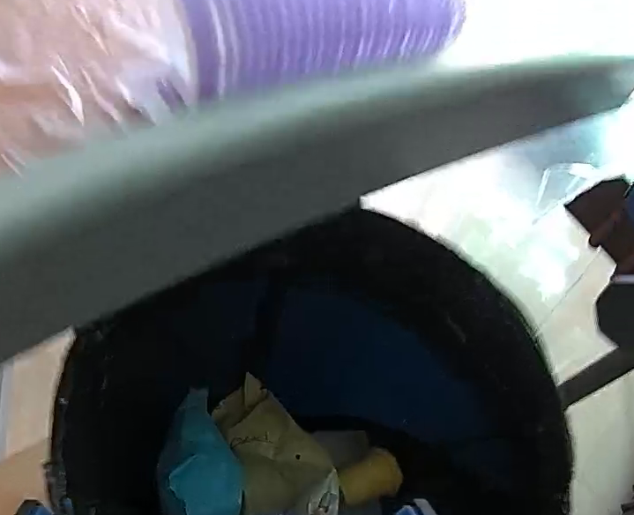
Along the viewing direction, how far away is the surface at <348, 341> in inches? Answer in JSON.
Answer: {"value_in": 12.8}
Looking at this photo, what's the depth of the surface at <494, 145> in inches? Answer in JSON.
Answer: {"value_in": 6.2}
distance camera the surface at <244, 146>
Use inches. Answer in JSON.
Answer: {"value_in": 3.6}
